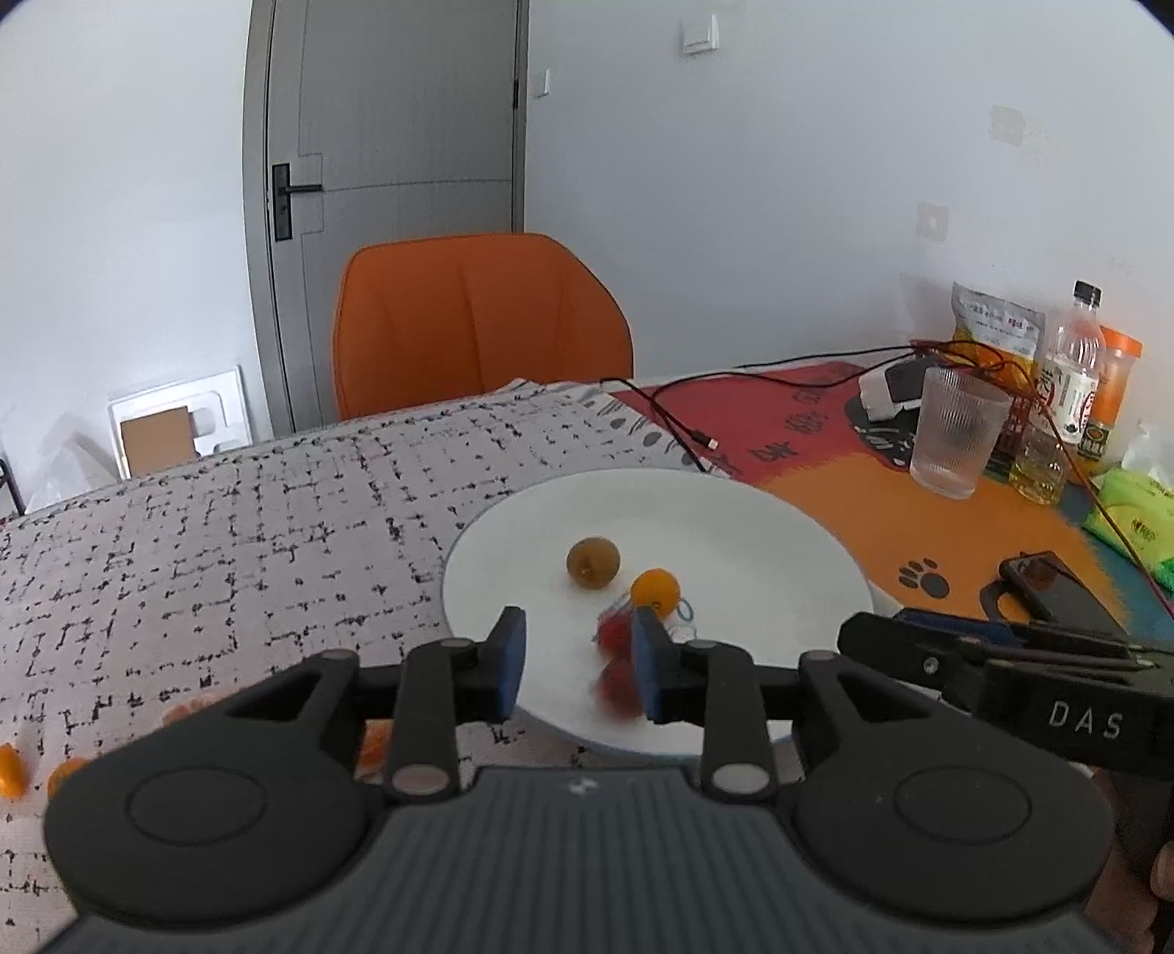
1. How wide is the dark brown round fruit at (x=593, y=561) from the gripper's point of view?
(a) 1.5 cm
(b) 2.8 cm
b
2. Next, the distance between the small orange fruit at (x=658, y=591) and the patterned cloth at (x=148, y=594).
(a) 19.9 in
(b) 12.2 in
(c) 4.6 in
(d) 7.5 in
b
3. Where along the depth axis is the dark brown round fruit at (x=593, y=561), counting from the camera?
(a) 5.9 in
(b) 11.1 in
b
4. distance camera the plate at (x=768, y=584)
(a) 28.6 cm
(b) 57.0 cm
a
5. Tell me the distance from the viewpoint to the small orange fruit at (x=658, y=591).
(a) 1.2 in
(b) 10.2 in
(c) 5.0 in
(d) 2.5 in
b
